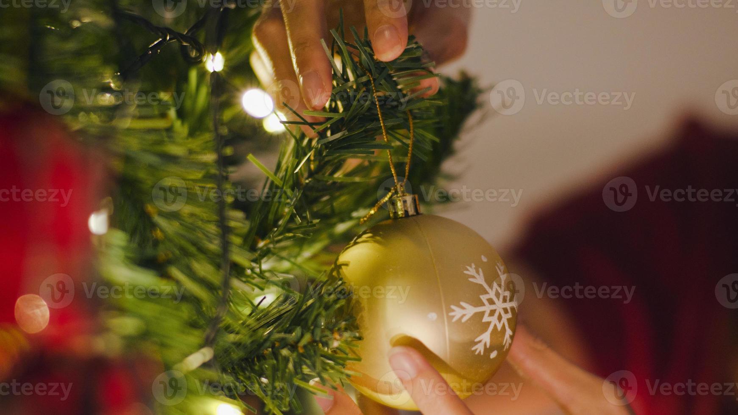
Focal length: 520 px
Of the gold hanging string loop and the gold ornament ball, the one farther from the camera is the gold hanging string loop.
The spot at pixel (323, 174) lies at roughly 7.0 inches from the camera.
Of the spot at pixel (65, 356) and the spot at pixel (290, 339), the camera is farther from the spot at pixel (290, 339).
